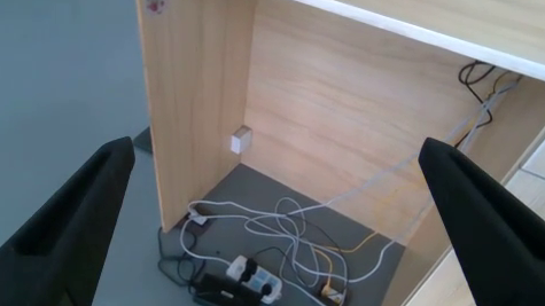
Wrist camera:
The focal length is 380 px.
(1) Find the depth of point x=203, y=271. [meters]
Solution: 1.19 m.
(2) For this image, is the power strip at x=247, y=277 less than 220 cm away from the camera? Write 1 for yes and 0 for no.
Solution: 1
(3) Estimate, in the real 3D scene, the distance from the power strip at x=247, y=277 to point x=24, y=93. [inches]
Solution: 54 in.
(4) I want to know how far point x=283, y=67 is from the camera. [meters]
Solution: 1.19 m.
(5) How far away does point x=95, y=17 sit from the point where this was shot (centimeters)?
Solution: 218 cm.
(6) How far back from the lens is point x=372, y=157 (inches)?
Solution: 48 in.
